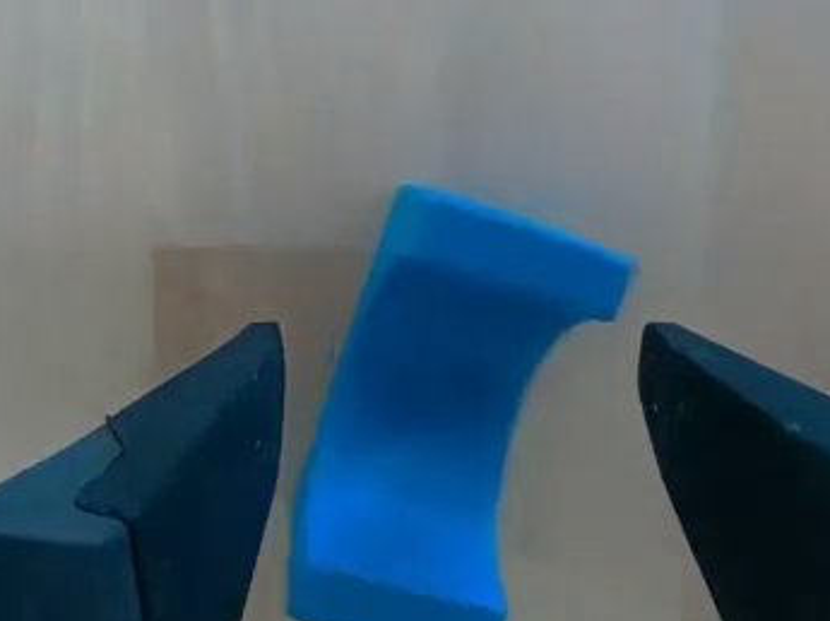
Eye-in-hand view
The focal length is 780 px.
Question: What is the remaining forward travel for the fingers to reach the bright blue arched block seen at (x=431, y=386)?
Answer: 0.6 cm

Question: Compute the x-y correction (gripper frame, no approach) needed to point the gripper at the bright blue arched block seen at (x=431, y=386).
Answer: 0.2 cm left; 0.7 cm down

